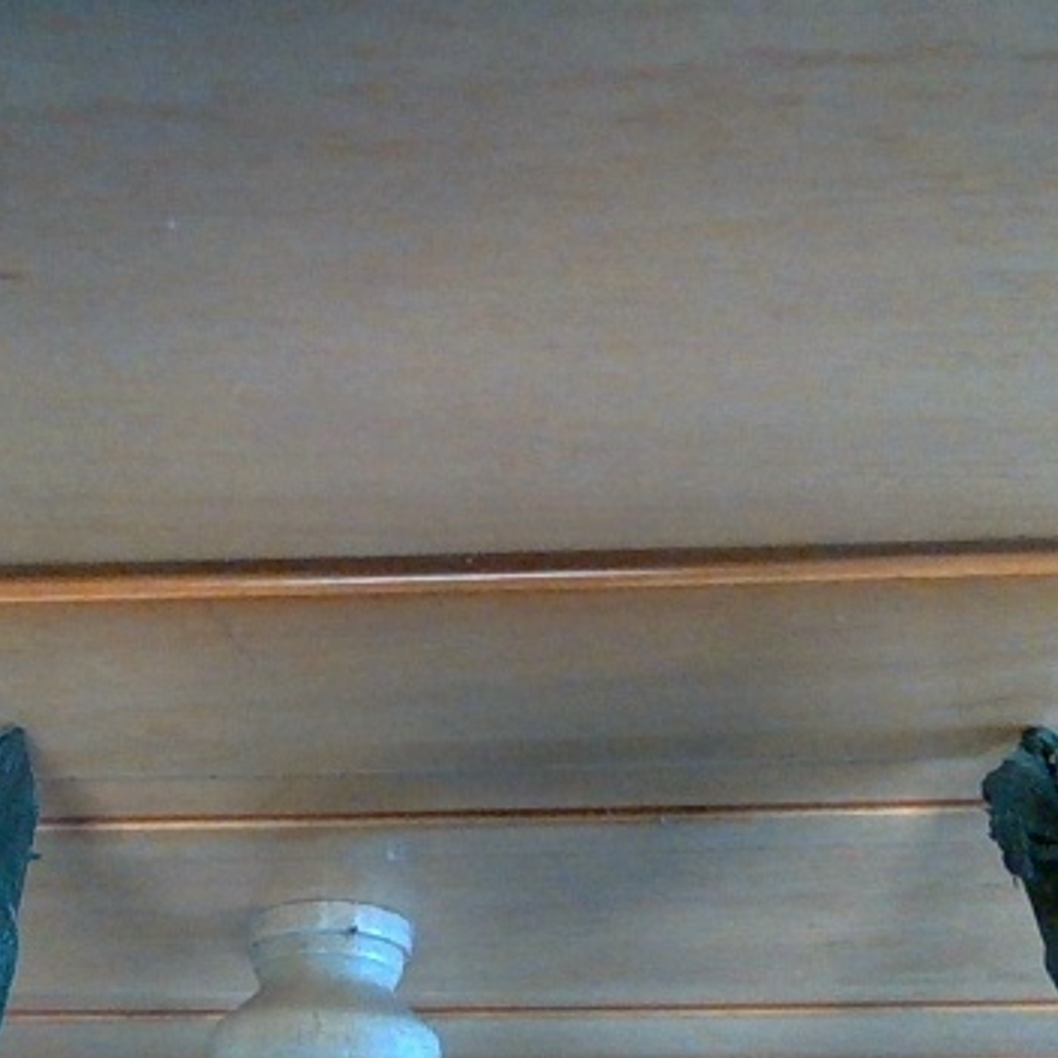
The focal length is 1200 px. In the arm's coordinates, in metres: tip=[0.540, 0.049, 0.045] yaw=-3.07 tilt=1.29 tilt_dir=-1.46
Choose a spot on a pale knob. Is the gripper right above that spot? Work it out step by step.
Pale knob: at (329, 1026)
Going straight down, the gripper lands at: (492, 751)
Error right in the picture ≈ -0.019 m
Error up in the picture ≈ -0.009 m
Picture right, in the arm's axes = (cos(yaw), sin(yaw)) = (cos(-3.07), sin(-3.07)) = (-0.997, -0.072)
Picture up, in the arm's axes = (-sin(yaw), cos(yaw)) = (0.072, -0.997)
Move = error right × picture right + error up × picture up = -0.019 × (-0.997, -0.072) + (-0.009) × (0.072, -0.997) = (0.018, 0.010) m
Goal = tip + move = (0.540, 0.049) + (0.018, 0.010) = (0.558, 0.059) m
Distance to move = √(0.018² + 0.010²) = 0.021 m
Lined up (within 0.02 m)? 0.021 ≥ 0.02, so no
